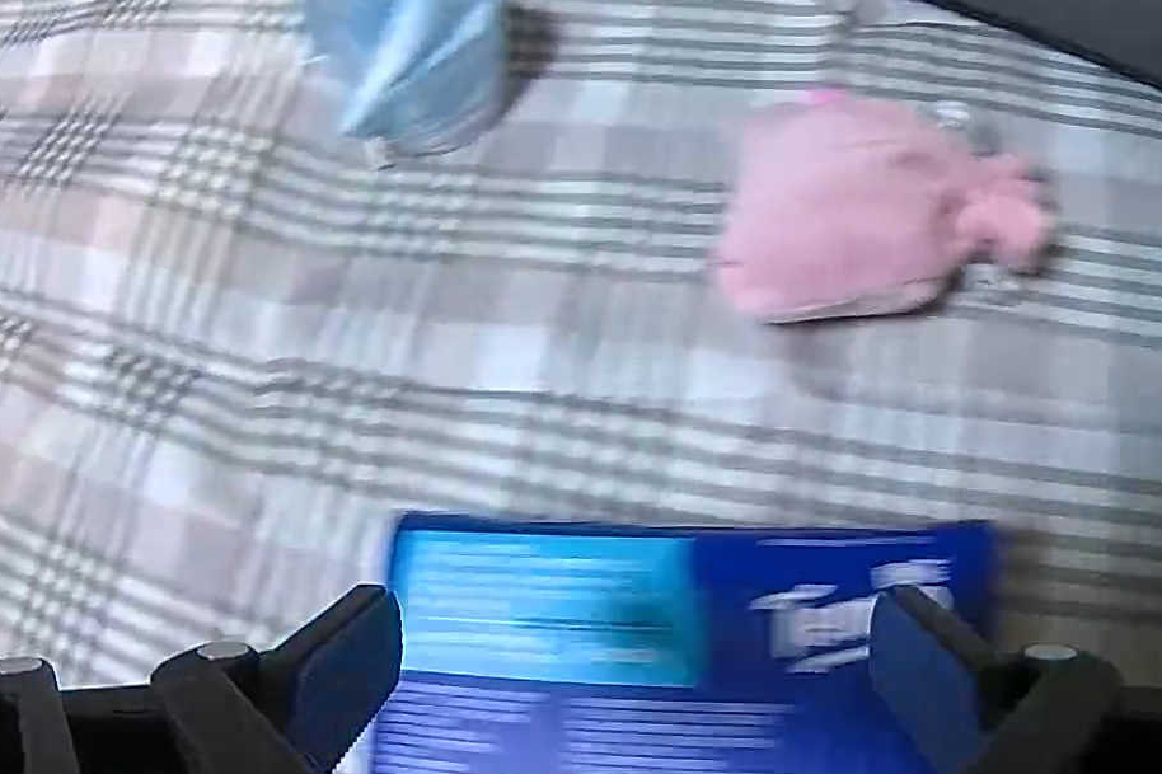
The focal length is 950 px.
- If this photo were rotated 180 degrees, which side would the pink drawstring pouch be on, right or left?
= left
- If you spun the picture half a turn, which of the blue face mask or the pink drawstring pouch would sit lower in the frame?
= the blue face mask
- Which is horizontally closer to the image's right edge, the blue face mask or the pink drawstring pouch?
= the pink drawstring pouch
